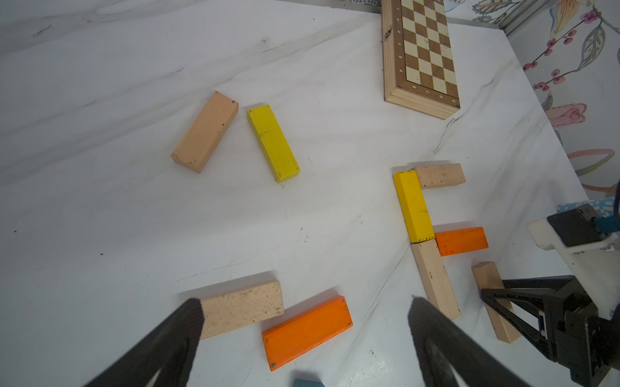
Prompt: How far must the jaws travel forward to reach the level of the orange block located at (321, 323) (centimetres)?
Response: 7.4

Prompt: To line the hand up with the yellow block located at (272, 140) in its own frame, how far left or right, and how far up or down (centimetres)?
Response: 4.0 left / 2.0 up

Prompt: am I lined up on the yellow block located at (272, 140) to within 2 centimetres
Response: No.

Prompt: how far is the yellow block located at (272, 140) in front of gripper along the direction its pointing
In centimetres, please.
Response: 18.9

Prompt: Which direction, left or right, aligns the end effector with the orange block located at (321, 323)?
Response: right

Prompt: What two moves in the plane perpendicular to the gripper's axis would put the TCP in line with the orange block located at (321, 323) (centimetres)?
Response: 1.5 right / 12.2 down

